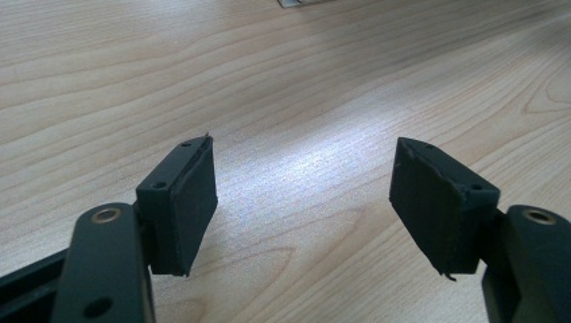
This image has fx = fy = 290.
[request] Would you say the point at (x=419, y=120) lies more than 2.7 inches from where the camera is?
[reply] Yes.
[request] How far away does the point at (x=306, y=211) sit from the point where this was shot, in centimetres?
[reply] 13.3
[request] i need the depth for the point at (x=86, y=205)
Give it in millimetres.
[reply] 119
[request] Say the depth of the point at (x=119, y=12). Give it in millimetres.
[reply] 166
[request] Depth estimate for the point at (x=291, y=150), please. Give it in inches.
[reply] 5.7
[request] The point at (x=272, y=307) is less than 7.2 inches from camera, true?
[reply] Yes.
